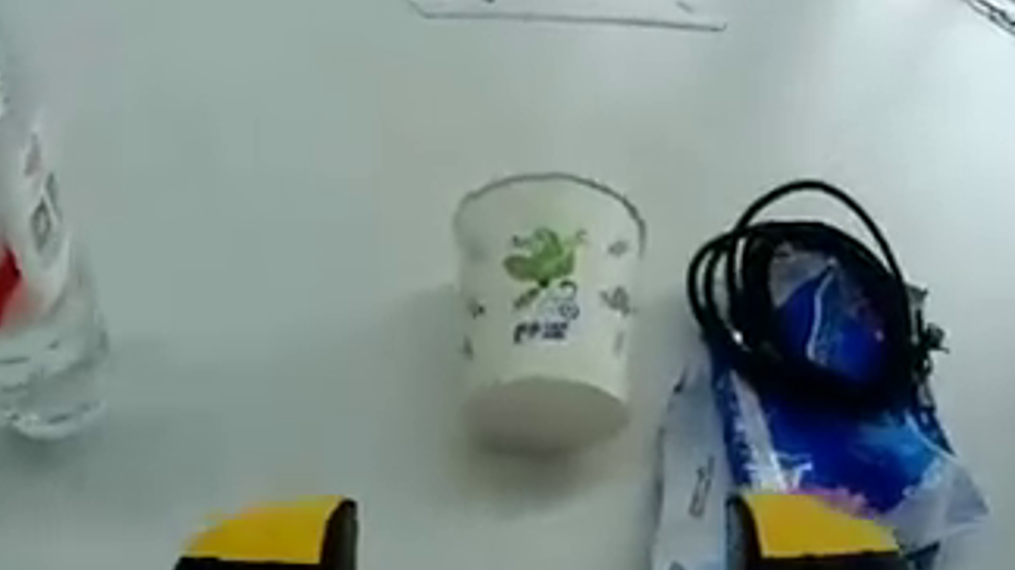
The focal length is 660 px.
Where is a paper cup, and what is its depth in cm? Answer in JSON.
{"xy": [546, 242], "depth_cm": 21.7}
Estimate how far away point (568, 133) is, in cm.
37.9
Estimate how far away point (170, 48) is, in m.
0.36
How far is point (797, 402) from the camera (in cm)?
23.7
